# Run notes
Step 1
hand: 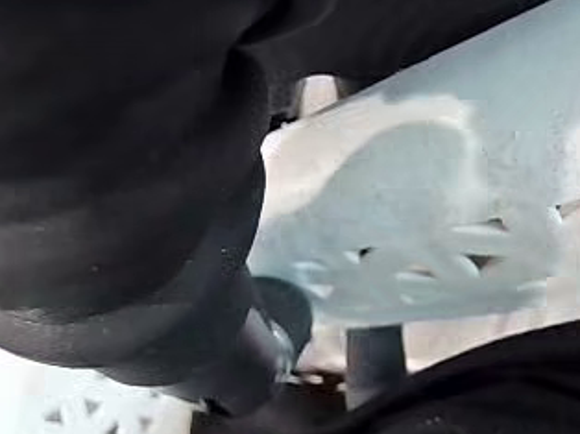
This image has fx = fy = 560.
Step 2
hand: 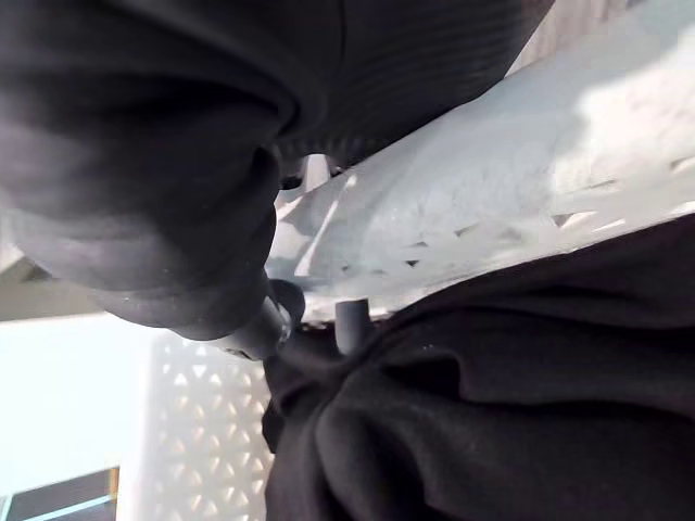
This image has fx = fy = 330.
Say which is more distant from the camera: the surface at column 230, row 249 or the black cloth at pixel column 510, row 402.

black cloth at pixel column 510, row 402

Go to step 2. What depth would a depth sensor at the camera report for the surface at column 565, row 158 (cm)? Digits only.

6.1

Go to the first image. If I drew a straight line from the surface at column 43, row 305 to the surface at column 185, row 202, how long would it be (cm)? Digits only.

1.9

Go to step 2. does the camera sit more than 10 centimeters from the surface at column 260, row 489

Yep

